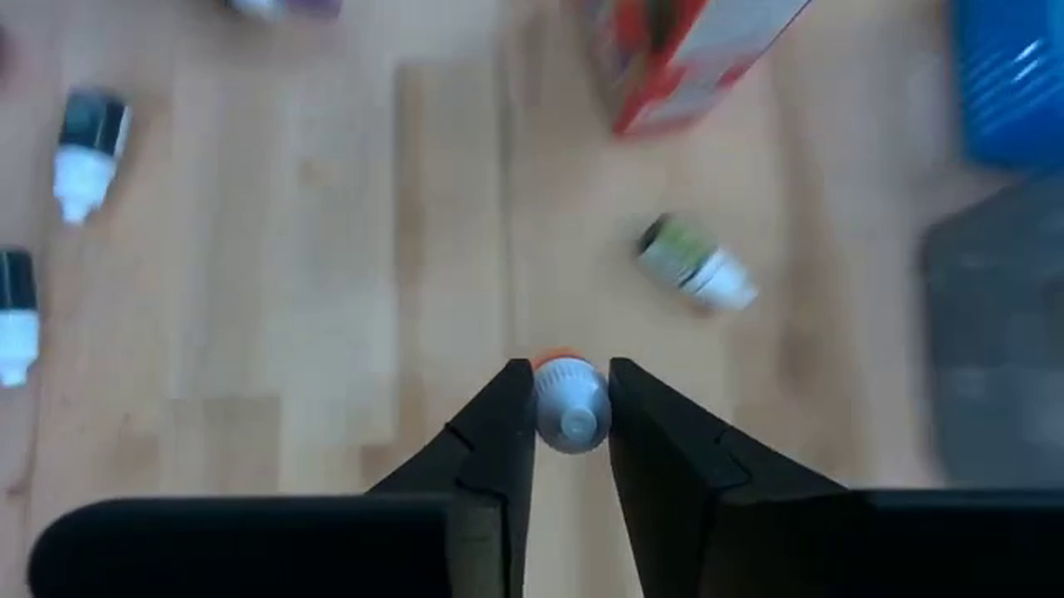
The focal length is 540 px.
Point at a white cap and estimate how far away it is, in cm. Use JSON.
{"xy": [87, 166], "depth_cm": 19.5}
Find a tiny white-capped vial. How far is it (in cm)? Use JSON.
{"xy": [695, 266], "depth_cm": 20.9}
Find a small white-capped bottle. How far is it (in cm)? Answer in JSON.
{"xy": [574, 414], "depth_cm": 9.5}
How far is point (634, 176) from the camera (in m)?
0.227
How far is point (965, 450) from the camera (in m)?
0.205
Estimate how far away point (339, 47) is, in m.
0.224
